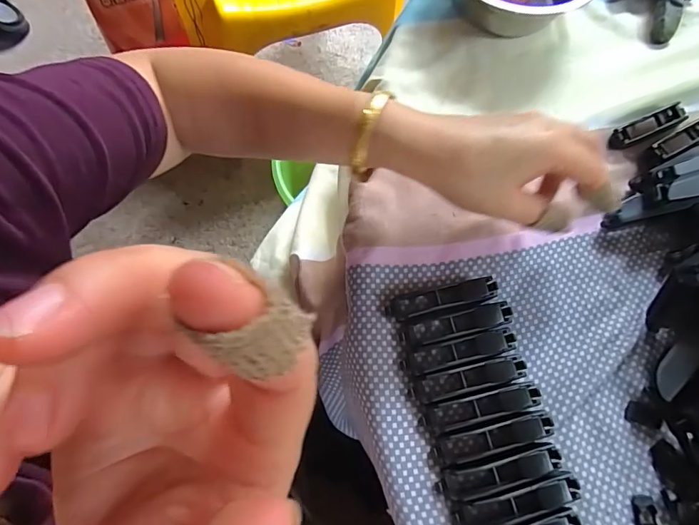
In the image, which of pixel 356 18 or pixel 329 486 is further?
pixel 356 18

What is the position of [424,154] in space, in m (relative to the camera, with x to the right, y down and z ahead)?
(0.042, -0.061, 0.237)

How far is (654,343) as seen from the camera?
289 millimetres

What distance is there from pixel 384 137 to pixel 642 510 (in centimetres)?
27.5

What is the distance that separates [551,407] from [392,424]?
105 millimetres

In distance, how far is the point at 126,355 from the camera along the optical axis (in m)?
0.105

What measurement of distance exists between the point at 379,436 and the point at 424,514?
0.051m

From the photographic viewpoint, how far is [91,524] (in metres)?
0.118

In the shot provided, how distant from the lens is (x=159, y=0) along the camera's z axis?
101.6 centimetres

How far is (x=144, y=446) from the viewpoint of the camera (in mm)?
116

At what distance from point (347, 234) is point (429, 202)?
0.066 m

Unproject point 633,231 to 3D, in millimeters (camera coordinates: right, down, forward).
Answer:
(216, -24, 321)

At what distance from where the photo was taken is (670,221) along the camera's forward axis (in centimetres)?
32.4

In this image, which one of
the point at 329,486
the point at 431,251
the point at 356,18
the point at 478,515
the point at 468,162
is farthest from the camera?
the point at 356,18

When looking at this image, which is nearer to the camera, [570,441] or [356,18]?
[570,441]

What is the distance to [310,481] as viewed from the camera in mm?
846

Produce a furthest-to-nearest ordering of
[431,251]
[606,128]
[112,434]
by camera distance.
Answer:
[606,128], [431,251], [112,434]

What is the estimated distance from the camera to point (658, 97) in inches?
13.47

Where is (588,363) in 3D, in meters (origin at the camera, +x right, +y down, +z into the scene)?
(0.160, 0.067, 0.281)

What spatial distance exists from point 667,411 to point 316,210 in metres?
0.317

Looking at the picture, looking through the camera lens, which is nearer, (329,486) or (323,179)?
(323,179)

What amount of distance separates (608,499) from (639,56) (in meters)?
0.363

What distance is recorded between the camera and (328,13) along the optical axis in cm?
96.8
